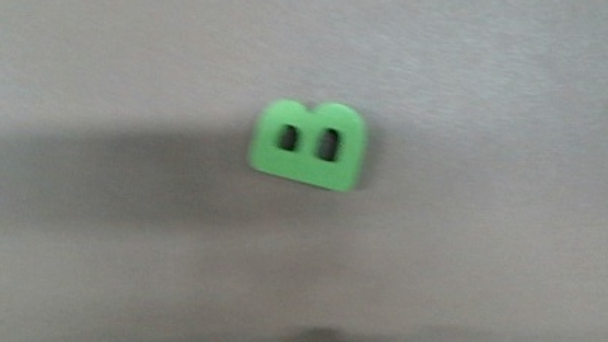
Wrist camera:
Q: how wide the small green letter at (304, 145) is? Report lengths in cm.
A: 2.2 cm
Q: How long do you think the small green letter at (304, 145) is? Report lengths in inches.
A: 1.2 in
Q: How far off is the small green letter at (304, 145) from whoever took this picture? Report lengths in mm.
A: 165 mm
